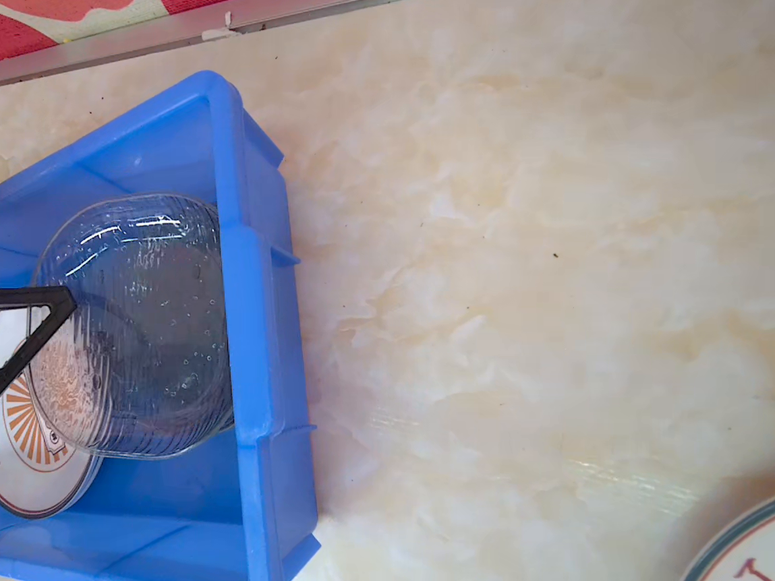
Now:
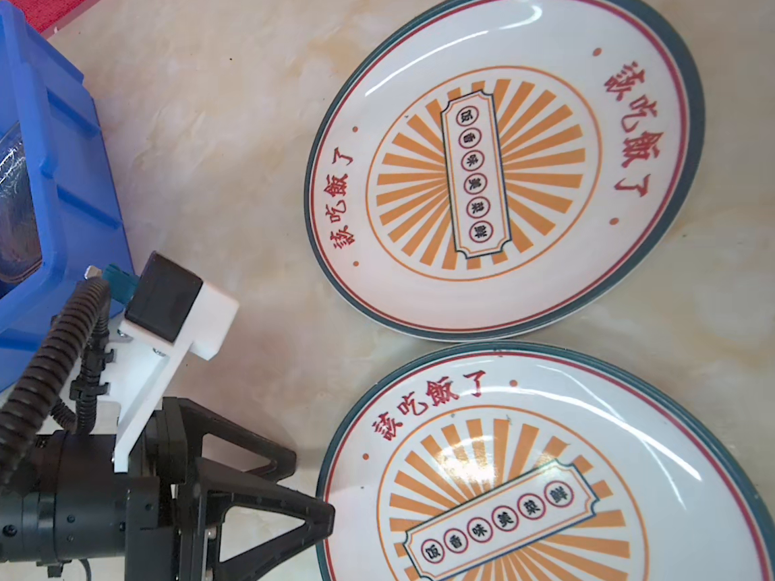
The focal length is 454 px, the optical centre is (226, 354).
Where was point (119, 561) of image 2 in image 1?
out of view
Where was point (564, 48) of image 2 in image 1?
out of view
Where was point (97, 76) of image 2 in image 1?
[298, 151]
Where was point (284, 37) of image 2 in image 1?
[677, 274]
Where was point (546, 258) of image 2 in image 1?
out of view
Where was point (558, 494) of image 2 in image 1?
out of view
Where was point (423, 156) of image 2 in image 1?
out of view
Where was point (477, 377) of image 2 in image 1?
out of view
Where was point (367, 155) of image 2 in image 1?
out of view
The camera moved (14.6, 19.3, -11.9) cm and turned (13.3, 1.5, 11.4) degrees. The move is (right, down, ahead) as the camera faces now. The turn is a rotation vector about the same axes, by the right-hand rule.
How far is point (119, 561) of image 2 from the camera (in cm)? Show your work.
In image 1: out of view, so can't triangulate
Depth ≈ 35.2 cm
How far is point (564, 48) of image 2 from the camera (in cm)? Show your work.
In image 1: out of view, so can't triangulate
Depth ≈ 22.9 cm
